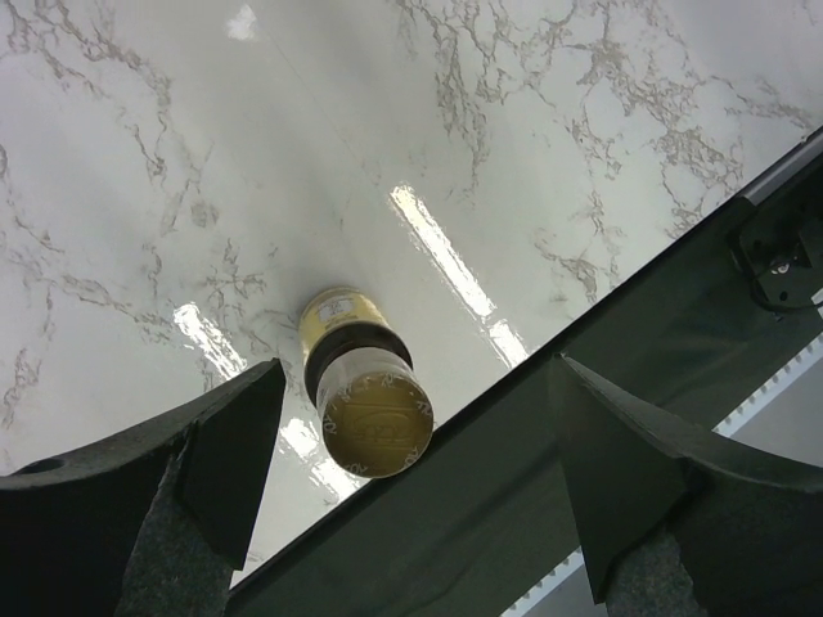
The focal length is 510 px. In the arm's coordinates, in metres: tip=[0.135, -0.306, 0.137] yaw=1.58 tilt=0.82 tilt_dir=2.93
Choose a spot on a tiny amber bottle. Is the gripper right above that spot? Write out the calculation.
Tiny amber bottle: pixel (370, 409)
Going straight down, the gripper lands at: (413, 373)
Error right in the picture ≈ -0.015 m
Error up in the picture ≈ -0.004 m
Picture right, in the arm's axes = (cos(yaw), sin(yaw)) = (cos(1.58), sin(1.58)) = (-0.009, 1.000)
Picture up, in the arm's axes = (-sin(yaw), cos(yaw)) = (-1.000, -0.009)
Move = error right × picture right + error up × picture up = -0.015 × (-0.009, 1.000) + (-0.004) × (-1.000, -0.009) = (0.004, -0.015) m
Goal = tip + move = (0.135, -0.306) + (0.004, -0.015) = (0.139, -0.321) m
Distance to move = √(0.004² + (-0.015)²) = 0.016 m
Lined up (within 0.02 m)? 0.016 < 0.02, so yes
